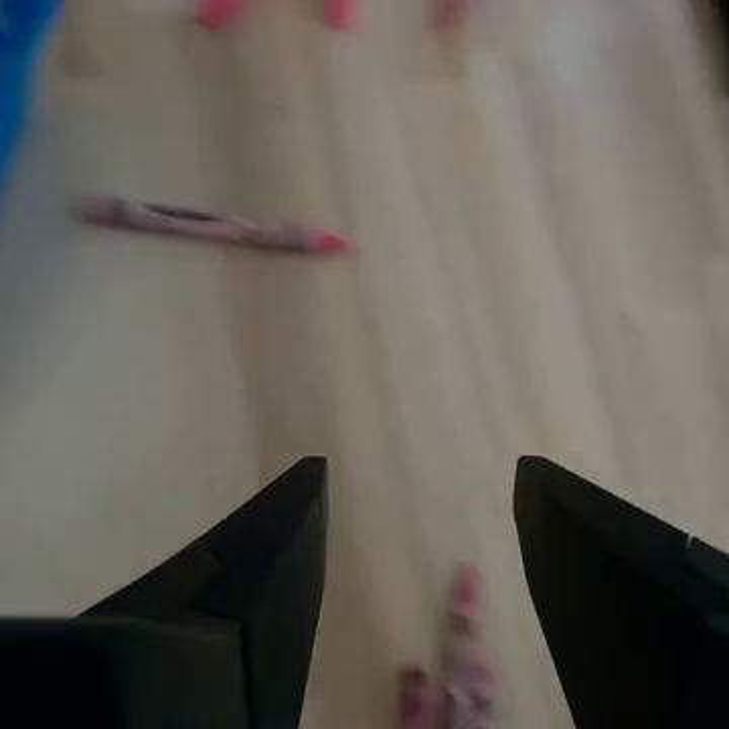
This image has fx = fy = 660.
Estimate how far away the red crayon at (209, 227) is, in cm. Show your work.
Physical size ~ 9.2 cm
Edges: (84, 207), (346, 249)
Size in the image = sqrt((346 - 84)**2 + (249 - 207)**2) = 265 px
Depth = focal length * physical size / size in the image = 660 * 9.2 / 265 = 22.9 cm
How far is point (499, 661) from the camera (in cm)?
23.8
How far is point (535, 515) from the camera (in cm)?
9.5
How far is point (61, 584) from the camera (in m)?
0.200
